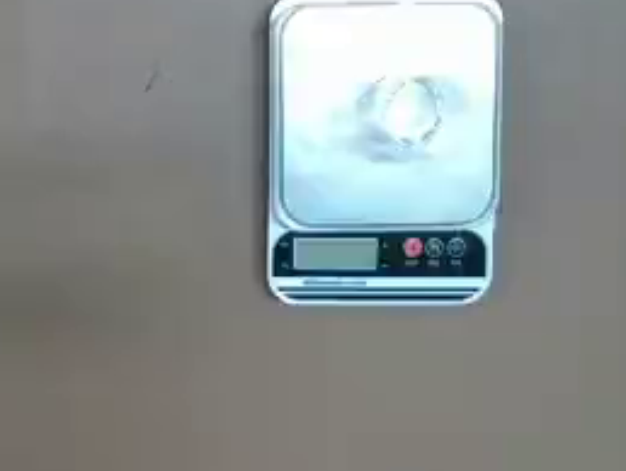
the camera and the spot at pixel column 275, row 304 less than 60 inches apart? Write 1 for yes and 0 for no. 1
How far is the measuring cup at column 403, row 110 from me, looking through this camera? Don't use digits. Twenty-four inches
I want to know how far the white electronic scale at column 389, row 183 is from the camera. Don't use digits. Twenty-four inches
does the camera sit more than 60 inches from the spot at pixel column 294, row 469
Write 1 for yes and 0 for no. 0
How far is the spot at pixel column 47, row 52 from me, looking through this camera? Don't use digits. Twenty-three inches
